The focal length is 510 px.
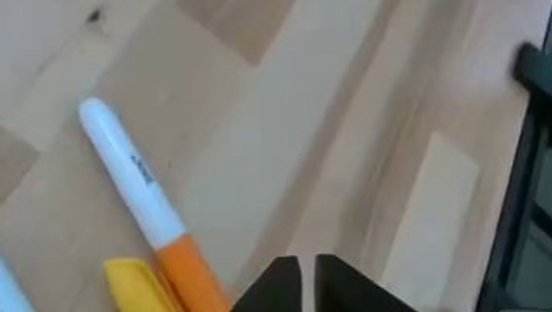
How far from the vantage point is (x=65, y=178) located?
154 millimetres

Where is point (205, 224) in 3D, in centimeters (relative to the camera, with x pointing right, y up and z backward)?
(-2.4, -2.3, -17.3)

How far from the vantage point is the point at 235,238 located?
17.7 centimetres

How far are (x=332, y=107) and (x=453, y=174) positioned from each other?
0.235ft

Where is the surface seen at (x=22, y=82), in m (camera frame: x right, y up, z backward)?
(-0.078, 0.022, -0.155)

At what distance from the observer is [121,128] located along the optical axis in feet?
0.522

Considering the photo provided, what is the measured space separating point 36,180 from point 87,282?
3.4cm

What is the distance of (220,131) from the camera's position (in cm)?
18.5

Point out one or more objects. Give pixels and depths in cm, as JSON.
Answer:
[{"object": "orange cap", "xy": [191, 282], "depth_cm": 15.4}]

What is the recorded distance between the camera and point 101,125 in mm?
156

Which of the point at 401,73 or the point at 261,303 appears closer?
the point at 261,303

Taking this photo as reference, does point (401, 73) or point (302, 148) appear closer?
point (302, 148)

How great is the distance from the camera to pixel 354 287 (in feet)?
0.286

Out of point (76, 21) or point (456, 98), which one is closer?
point (76, 21)

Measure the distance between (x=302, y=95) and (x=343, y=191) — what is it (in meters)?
0.042

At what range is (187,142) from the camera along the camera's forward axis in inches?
7.00

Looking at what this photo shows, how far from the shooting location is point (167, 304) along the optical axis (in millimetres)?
150

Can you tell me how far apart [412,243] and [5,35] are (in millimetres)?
172
